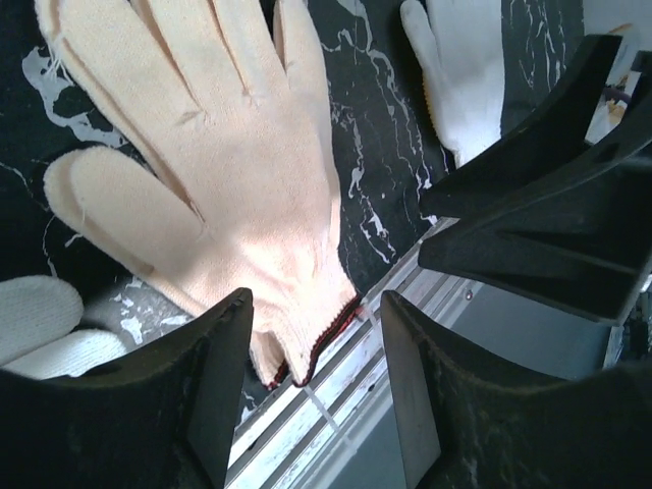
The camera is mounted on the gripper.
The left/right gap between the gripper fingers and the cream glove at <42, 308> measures 10.7 centimeters to the left.
